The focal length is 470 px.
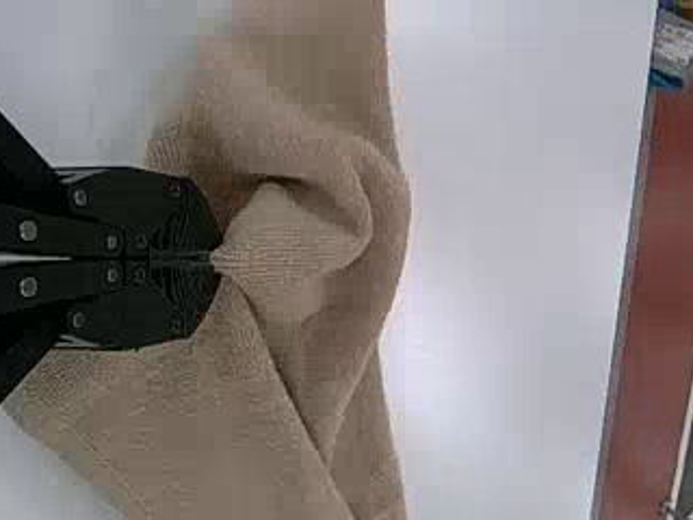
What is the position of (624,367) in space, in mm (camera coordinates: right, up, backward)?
(1332, -514, -2146)

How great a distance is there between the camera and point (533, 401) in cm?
42.8

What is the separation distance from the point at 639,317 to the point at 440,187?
2.252 meters

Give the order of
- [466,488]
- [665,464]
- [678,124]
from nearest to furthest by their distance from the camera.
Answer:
[466,488] → [678,124] → [665,464]

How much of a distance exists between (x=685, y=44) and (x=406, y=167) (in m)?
1.867

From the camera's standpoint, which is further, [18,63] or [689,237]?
[689,237]

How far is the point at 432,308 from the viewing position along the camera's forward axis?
0.337 m

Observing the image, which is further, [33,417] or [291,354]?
[291,354]

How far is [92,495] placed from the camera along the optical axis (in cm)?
25.0

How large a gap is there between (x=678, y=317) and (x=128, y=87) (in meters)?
2.821

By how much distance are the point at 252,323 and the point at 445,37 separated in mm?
210

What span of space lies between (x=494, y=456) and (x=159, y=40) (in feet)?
1.339

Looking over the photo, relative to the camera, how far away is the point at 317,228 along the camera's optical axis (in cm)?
23.3

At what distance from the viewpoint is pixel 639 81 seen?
0.399 metres

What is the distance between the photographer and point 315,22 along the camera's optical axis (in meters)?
0.240

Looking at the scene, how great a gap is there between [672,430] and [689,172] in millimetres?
1556

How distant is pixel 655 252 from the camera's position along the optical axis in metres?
2.053

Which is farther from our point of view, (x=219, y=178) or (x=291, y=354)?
(x=291, y=354)

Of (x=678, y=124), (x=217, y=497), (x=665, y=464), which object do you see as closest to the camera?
(x=217, y=497)

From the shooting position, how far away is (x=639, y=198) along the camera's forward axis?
1884mm

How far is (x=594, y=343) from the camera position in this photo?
0.458 meters

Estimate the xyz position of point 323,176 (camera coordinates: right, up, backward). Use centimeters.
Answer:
(-1.1, 4.1, -23.3)

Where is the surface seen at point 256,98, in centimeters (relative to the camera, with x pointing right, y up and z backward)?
(-4.3, 7.8, -22.8)
